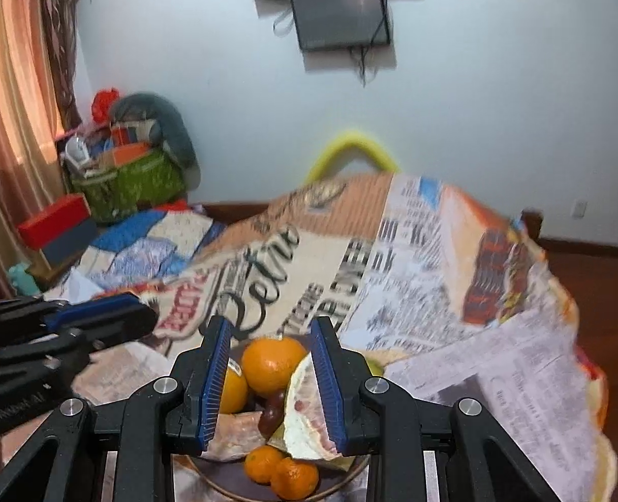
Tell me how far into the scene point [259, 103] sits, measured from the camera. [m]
~1.42 m.
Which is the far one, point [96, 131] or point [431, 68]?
Point [96, 131].
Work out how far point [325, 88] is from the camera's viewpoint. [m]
~1.30 m.
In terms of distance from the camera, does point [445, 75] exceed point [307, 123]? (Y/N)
N.
